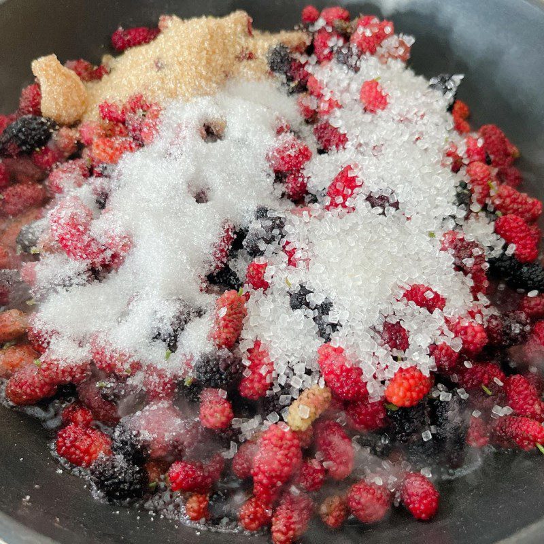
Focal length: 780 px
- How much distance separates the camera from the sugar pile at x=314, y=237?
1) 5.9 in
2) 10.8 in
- 2) 10.8 in
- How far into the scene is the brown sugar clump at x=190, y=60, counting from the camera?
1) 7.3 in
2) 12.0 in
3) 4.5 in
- 2) 12.0 in
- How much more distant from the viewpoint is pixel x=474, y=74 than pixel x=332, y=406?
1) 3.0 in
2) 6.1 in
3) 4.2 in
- 1) 3.0 in
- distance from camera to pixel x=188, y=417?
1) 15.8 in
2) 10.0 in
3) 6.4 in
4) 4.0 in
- 2) 10.0 in
